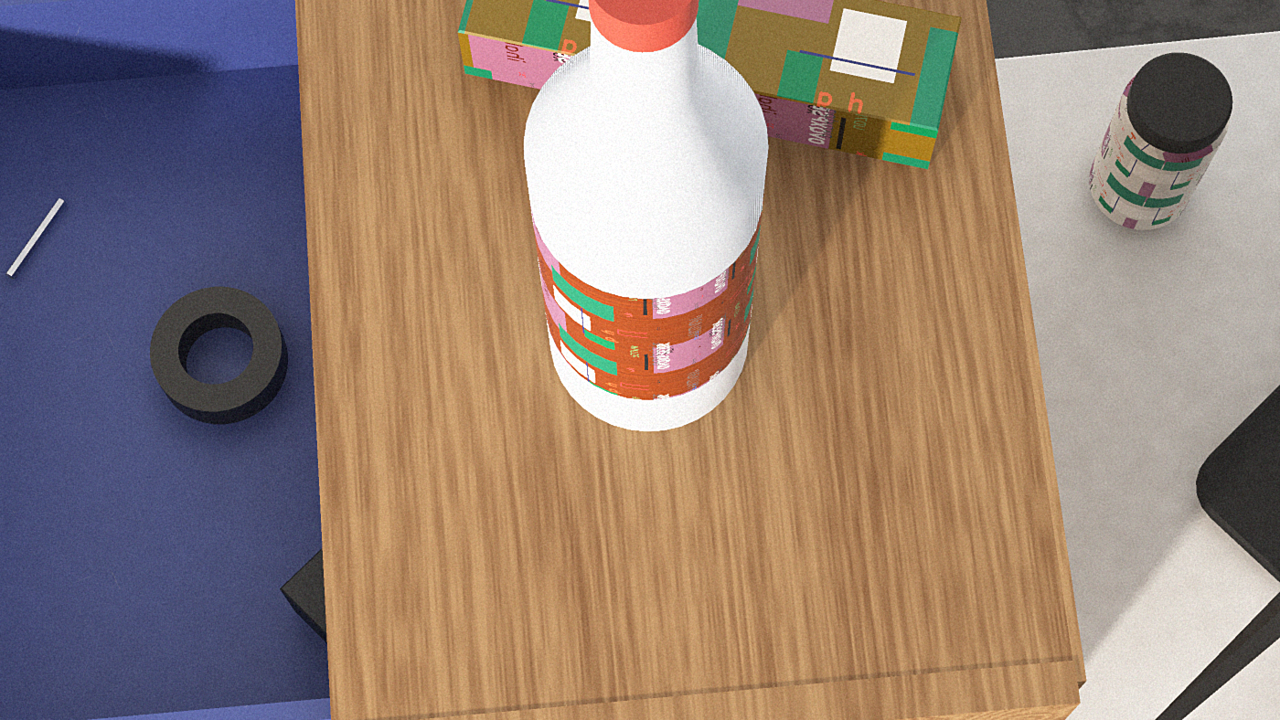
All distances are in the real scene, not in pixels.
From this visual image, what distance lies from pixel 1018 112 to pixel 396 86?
62.5cm

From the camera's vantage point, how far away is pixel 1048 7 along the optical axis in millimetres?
2494

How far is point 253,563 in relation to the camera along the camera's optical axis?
102.6 cm

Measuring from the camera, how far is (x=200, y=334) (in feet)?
3.467

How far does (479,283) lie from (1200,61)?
1.910 ft

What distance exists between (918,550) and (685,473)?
9.2cm

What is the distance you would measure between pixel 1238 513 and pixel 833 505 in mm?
566

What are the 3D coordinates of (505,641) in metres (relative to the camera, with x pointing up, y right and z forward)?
(-0.104, -0.050, 0.897)

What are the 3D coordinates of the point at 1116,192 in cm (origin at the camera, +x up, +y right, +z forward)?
(9.9, 28.0, 143.3)

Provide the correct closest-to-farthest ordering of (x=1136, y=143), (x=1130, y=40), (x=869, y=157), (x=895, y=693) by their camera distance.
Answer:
1. (x=895, y=693)
2. (x=869, y=157)
3. (x=1136, y=143)
4. (x=1130, y=40)

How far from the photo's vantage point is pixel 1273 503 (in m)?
1.408

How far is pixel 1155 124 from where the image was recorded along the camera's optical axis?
135.2cm

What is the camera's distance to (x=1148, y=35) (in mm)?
2483

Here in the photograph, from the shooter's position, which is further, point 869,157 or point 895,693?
point 869,157

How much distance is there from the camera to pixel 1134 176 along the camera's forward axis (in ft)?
4.597

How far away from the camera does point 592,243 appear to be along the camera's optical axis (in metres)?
0.745

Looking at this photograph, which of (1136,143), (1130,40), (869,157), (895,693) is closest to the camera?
(895,693)

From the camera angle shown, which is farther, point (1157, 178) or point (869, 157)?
point (1157, 178)

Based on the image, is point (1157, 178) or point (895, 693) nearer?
point (895, 693)

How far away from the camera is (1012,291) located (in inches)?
36.91

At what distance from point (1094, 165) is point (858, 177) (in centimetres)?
54.0

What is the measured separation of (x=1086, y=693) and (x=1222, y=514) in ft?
0.432

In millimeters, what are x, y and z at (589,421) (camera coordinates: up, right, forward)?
(-23, -19, 923)
